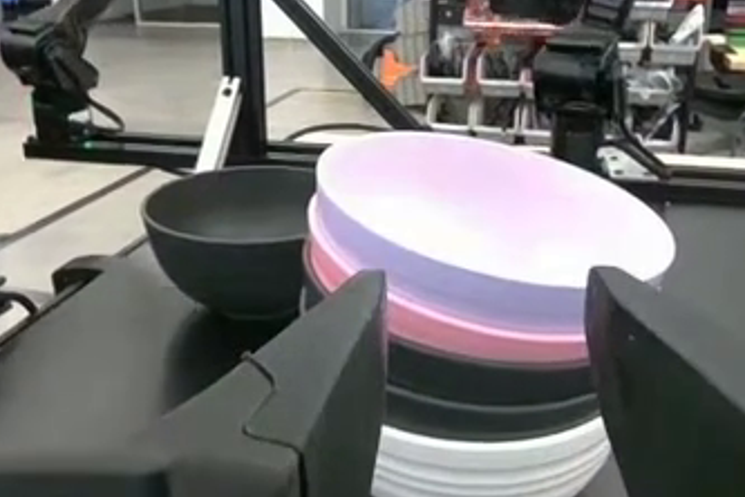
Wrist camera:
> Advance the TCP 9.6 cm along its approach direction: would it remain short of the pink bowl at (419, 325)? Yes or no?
yes
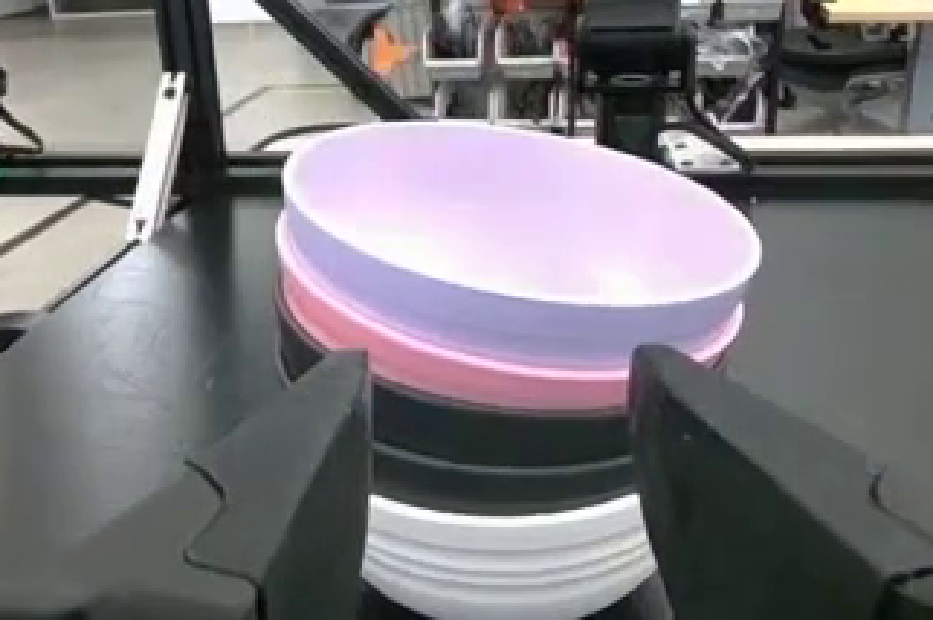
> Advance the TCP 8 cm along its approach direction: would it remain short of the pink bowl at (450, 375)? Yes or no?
yes
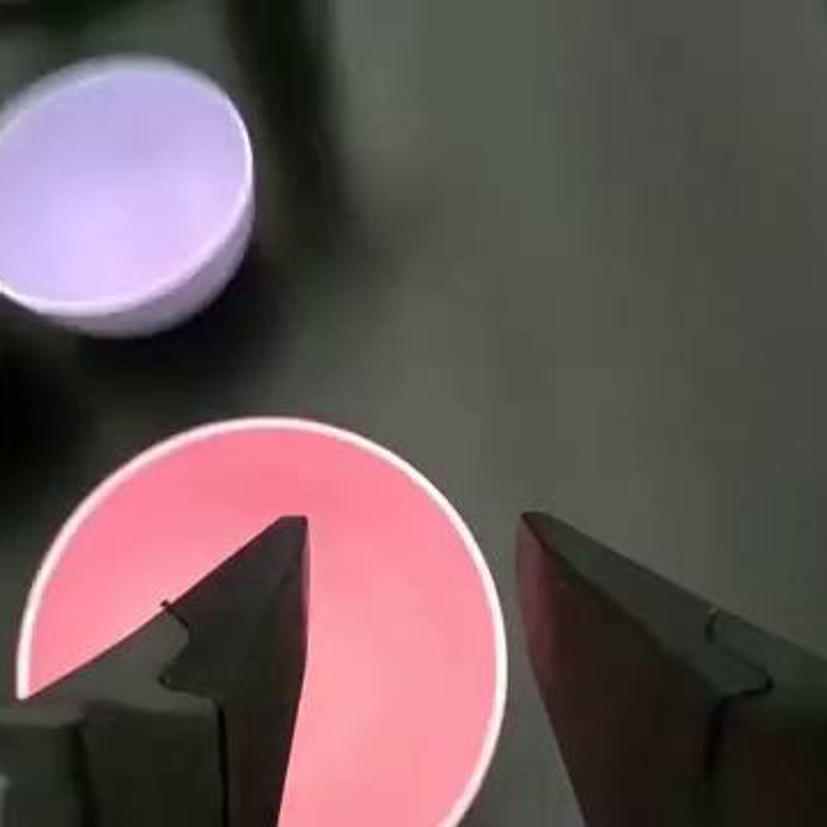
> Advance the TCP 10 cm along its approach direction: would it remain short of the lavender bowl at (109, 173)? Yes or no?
yes
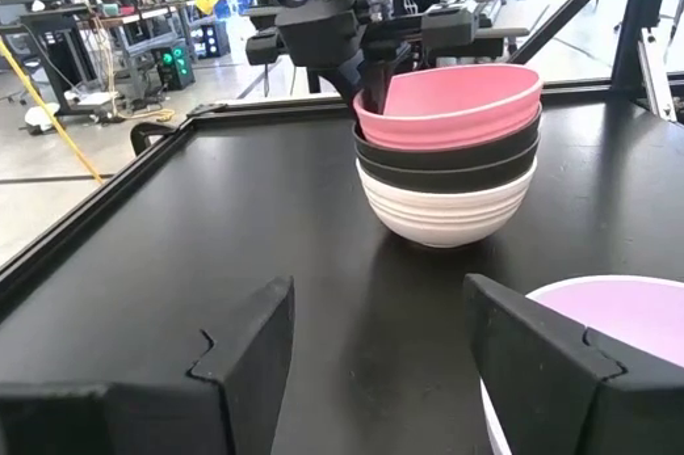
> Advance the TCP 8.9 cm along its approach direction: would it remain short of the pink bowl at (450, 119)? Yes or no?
yes
